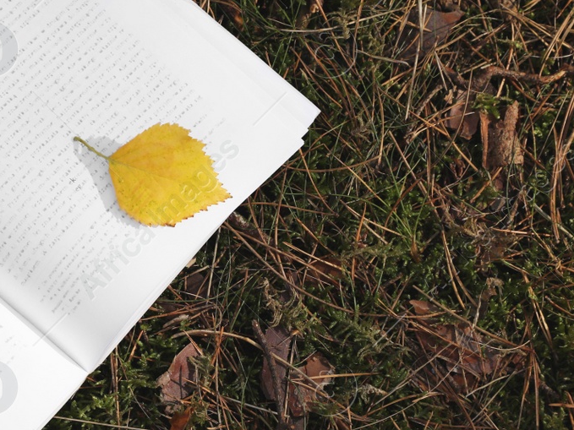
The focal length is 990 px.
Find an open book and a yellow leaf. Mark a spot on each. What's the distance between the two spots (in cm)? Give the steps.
Open book: pixel (4, 178), depth ≈ 41.8 cm
Yellow leaf: pixel (163, 176), depth ≈ 41.5 cm
Offset in the image plane ≈ 6.7 cm
Depth offset = 41.8 − 41.5 = 0.3 cm
Total distance = √(offset in the image plane² + depth offset²) = √(6.7² + 0.3²) = 6.7 cm
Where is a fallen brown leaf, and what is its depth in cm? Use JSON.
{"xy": [292, 379], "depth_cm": 43.6}
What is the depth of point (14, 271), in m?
0.419
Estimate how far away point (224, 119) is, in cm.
42.5
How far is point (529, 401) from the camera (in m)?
0.442
